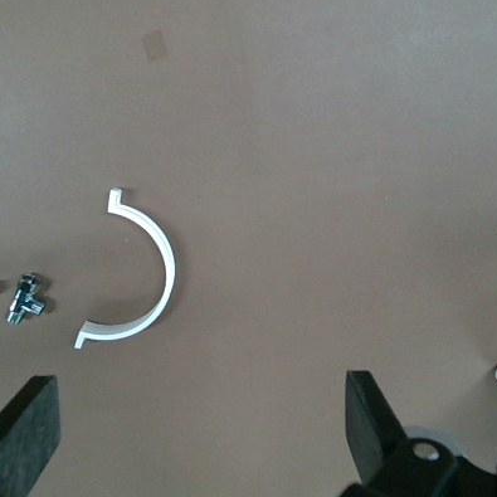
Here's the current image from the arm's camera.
(1) How far is the white curved strip at (101,332) from the end of the gripper fingers, in cm? Number only.
Solution: 44.5
